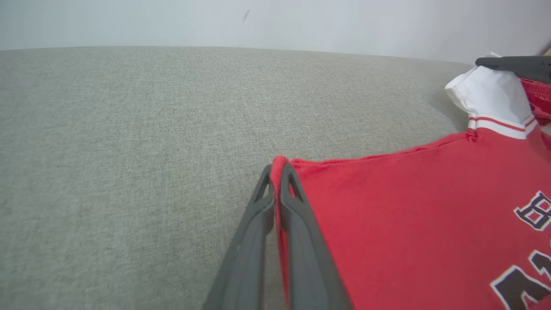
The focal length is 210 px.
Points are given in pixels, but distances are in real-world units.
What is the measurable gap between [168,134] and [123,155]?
32mm

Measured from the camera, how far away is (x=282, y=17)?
1.274 feet

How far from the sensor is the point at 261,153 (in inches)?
6.37

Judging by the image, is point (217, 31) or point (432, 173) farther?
point (217, 31)

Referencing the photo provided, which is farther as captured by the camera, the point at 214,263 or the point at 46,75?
the point at 46,75

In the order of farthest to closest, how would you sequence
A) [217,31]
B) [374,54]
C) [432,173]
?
1. [374,54]
2. [217,31]
3. [432,173]

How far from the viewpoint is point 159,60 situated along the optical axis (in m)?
0.226

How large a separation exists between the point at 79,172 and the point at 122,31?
0.299 m

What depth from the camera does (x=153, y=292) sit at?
0.325 ft

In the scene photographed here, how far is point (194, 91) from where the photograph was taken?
0.197 meters

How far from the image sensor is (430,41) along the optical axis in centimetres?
55.4

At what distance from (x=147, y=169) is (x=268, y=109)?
11.0 centimetres

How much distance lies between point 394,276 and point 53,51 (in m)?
0.371

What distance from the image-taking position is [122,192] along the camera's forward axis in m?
0.125

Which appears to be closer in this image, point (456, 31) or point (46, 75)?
point (46, 75)

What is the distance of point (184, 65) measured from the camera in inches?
8.85

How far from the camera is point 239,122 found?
0.179 metres

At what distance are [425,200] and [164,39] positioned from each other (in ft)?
1.397

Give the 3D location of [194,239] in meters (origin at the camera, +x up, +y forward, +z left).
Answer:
(-0.051, 0.117, 0.046)

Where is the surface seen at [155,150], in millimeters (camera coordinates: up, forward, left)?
(-2, 148, 86)

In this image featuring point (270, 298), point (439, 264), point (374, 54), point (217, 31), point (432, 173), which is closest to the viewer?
point (270, 298)

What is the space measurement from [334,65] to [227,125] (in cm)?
19.1

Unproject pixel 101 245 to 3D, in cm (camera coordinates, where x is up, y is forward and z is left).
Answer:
(-5.2, 10.7, 9.3)
